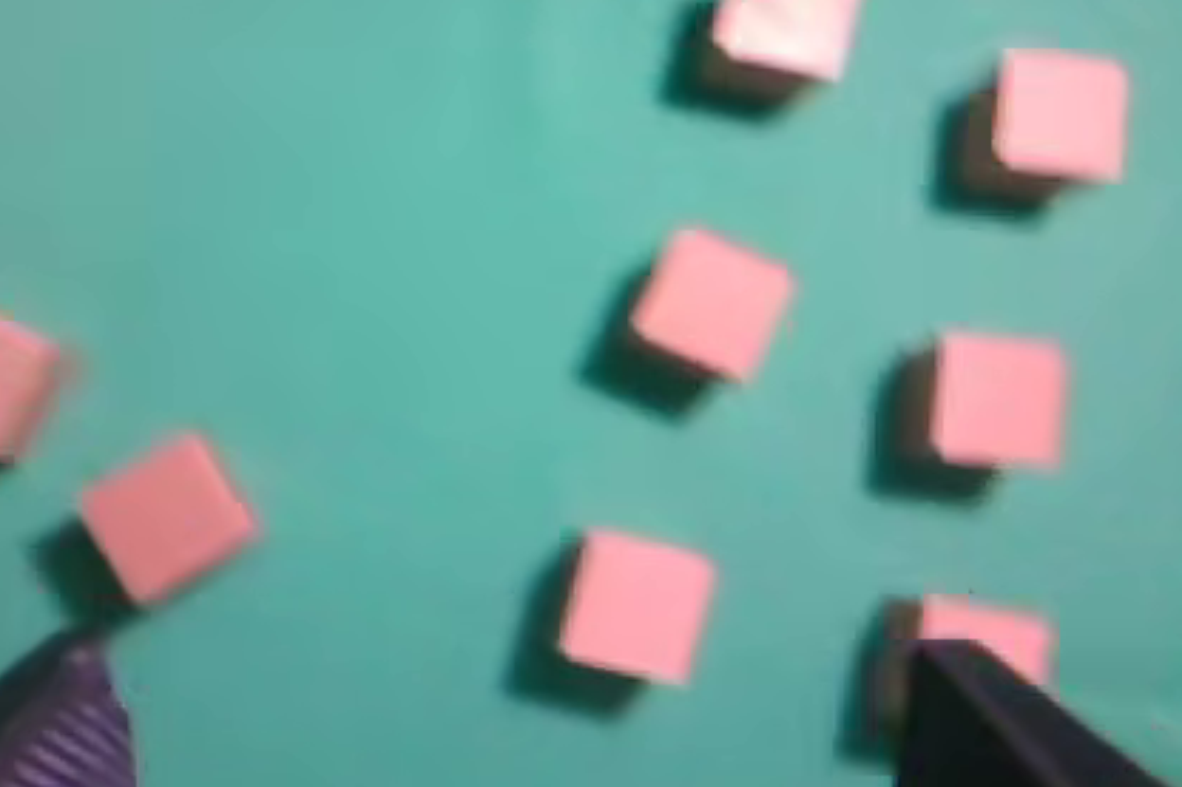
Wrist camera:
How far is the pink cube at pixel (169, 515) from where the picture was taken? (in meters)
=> 0.324 meters
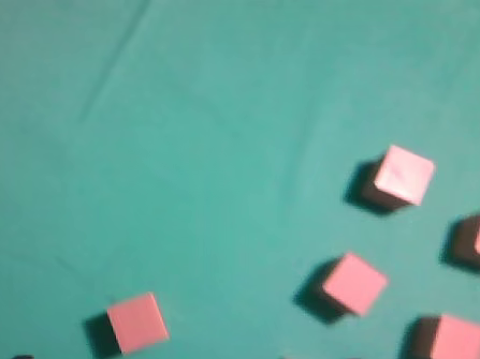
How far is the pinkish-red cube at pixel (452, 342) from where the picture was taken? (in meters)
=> 0.329 meters
